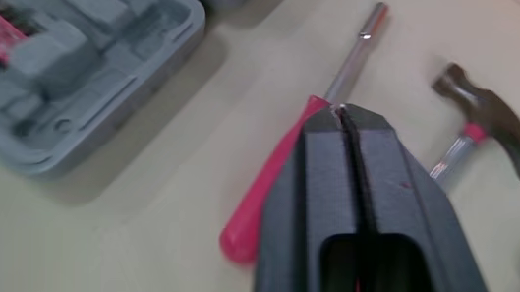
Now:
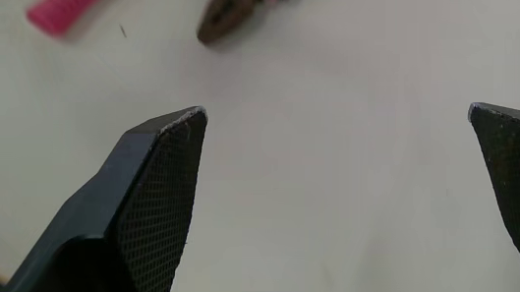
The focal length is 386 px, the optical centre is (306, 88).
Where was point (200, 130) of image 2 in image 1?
on the gripper
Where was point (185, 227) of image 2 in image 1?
on the gripper
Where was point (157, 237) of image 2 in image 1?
on the gripper
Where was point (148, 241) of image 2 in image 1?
on the gripper
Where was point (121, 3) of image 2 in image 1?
out of view
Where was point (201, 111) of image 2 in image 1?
on the gripper
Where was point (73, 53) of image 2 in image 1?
out of view
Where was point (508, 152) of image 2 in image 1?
on the gripper
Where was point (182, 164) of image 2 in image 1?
on the gripper
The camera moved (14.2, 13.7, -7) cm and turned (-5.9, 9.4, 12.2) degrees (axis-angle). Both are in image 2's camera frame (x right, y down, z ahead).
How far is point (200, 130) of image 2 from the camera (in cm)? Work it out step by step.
Match in image 1: it moves with the camera, so can't triangulate
Depth by eye ≈ 9.7 cm
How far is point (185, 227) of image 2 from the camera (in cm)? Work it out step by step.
Match in image 1: it moves with the camera, so can't triangulate
Depth by eye ≈ 8.2 cm
